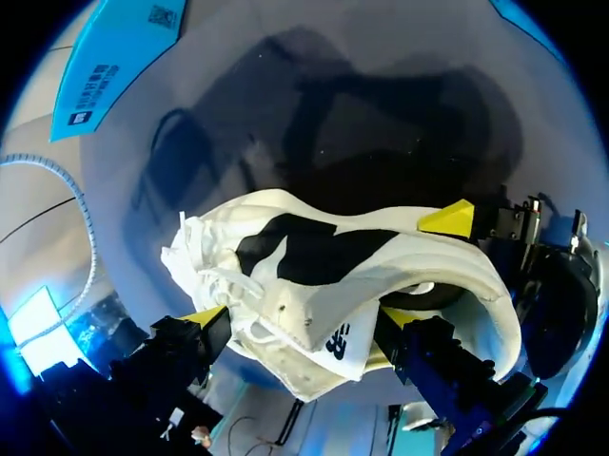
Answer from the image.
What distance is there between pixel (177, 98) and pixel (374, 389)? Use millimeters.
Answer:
504mm
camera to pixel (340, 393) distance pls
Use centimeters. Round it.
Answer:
28cm
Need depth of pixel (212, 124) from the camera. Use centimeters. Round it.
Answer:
16cm
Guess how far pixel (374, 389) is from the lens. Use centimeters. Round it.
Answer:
25cm
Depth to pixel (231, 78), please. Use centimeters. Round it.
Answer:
14cm
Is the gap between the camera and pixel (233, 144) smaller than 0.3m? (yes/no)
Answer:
Yes
